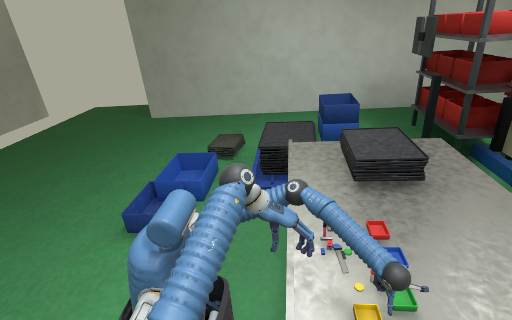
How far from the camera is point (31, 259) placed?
2.886 metres

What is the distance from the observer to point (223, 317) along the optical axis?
119.2 cm

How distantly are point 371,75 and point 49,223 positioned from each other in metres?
6.282

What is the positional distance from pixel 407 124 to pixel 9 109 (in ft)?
29.899

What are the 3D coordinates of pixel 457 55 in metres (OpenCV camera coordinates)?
(3.146, -1.632, 4.531)

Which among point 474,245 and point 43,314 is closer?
point 474,245

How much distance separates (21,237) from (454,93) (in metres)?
6.381

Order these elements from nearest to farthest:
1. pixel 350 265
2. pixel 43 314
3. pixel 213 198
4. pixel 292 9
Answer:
pixel 213 198 < pixel 350 265 < pixel 43 314 < pixel 292 9

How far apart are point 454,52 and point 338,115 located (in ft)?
7.625

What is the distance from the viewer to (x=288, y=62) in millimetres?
6372

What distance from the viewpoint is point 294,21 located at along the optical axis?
6.012 m

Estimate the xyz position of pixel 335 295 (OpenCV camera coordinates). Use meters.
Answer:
(0.357, 0.608, 1.301)

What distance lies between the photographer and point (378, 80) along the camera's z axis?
633.4 cm

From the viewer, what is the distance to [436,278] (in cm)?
134.2

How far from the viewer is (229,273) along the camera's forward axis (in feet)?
8.294

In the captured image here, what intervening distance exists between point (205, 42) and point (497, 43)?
5.966 meters

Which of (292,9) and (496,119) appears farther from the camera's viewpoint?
(292,9)

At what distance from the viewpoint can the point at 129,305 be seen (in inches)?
49.11

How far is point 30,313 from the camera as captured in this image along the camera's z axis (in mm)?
2312

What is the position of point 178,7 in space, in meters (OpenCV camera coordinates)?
(-1.638, -3.223, 6.132)

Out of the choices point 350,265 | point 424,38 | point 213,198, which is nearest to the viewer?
point 213,198

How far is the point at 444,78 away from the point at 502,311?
410.2 centimetres

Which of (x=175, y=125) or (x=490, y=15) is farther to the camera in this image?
(x=175, y=125)
